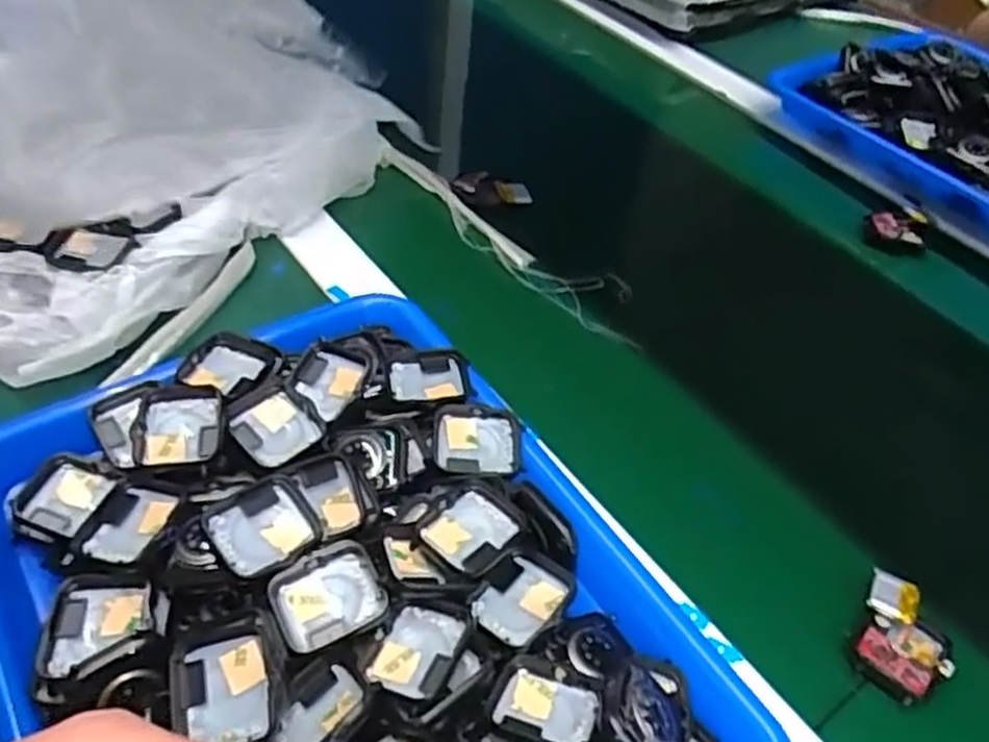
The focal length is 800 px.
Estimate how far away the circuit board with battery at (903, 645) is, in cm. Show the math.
Endpoints: (874, 568), (940, 683)
Real size: about 6.1 cm
Size in the image = sqrt((940 - 874)^2 + (683 - 568)^2) = 133 px
Distance = focal length * real size / size in the image = 800 * 6.1 / 133 = 36.7 cm
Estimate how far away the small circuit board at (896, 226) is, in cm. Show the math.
Endpoints: (866, 215), (926, 224)
Real size: about 4.5 cm
Size in the image = sqrt((926 - 866)^2 + (224 - 215)^2) = 61 px
Distance = focal length * real size / size in the image = 800 * 4.5 / 61 = 59.0 cm
